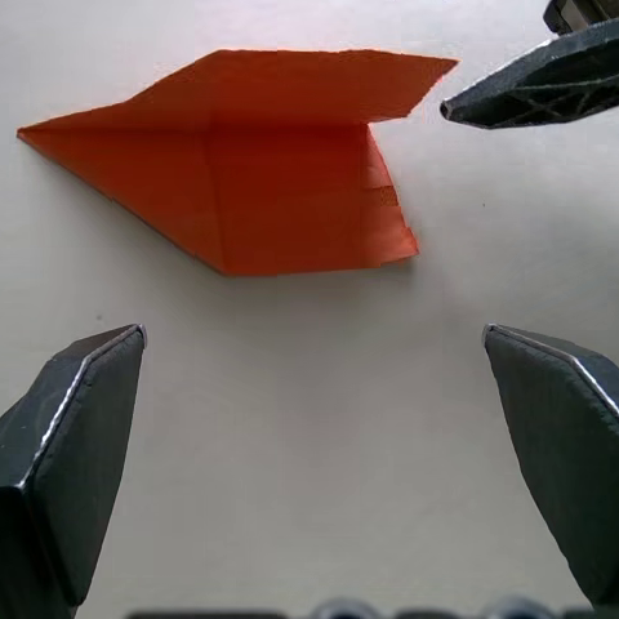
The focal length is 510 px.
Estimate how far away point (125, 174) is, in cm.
18.8
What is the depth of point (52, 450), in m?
0.061
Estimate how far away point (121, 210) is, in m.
0.182
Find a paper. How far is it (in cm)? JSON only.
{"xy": [190, 167], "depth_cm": 19.3}
